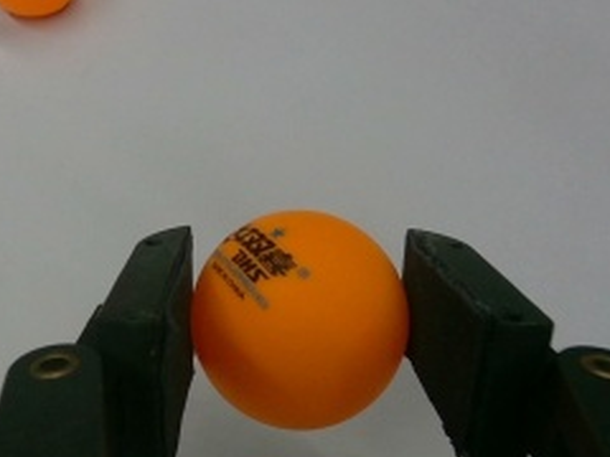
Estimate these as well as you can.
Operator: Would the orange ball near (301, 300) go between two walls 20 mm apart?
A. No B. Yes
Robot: A. No
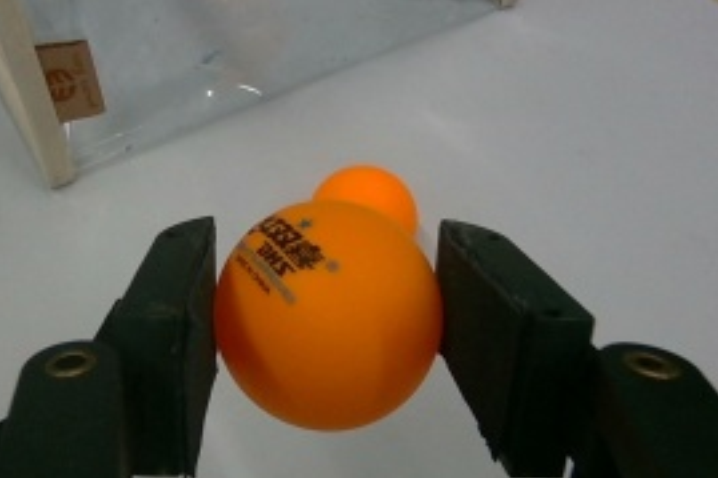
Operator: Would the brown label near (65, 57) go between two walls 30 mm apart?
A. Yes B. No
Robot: A. Yes
